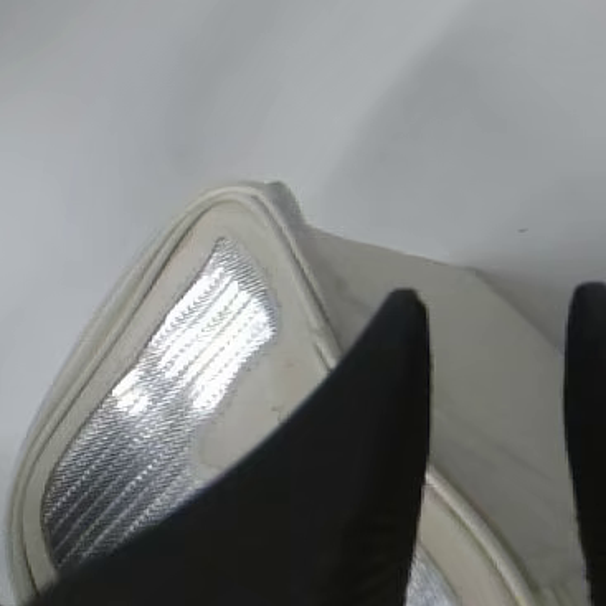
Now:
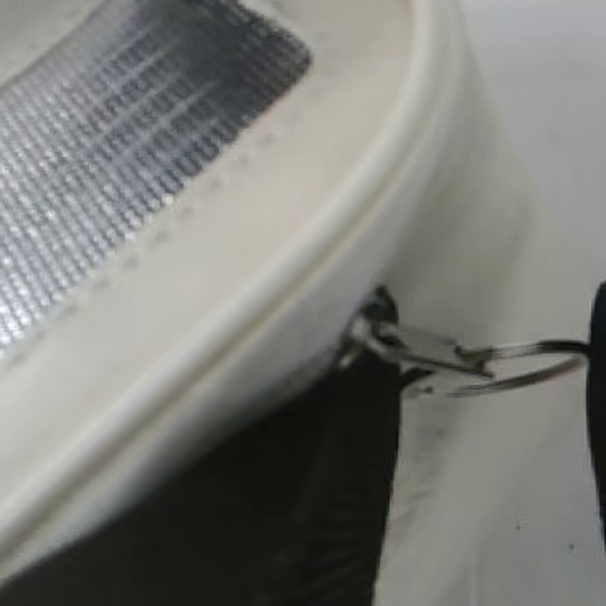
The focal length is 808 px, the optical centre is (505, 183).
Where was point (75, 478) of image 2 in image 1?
out of view
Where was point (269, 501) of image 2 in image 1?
on the gripper
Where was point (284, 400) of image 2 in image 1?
on the gripper
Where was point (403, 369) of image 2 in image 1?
on the gripper
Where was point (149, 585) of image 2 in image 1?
on the gripper
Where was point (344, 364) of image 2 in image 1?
on the gripper
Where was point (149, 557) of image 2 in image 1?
on the gripper
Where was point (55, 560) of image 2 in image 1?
on the gripper
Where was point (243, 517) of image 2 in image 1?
on the gripper
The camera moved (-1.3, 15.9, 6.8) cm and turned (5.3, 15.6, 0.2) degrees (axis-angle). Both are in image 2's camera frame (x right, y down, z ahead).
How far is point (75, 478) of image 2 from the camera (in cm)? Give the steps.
In image 1: out of view, so can't triangulate
Estimated depth ≈ 7.4 cm
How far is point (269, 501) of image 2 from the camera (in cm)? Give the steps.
In image 1: it moves with the camera, so can't triangulate
Estimated depth ≈ 6.9 cm
